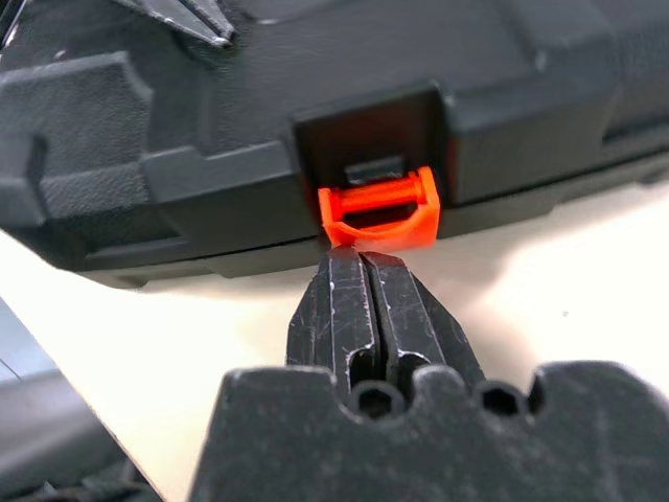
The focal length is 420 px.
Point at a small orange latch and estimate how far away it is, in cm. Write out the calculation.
Pixel: (416, 188)
Edges: (324, 227), (439, 203)
Apparent size = √((439 - 324)² + (227 - 203)²) = 117 px
Real size ≈ 2.7 cm
Depth = focal length · real size / apparent size = 420 · 2.7 / 117 = 9.7 cm
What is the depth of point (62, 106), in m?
0.12
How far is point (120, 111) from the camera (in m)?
0.11
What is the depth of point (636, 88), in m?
0.09
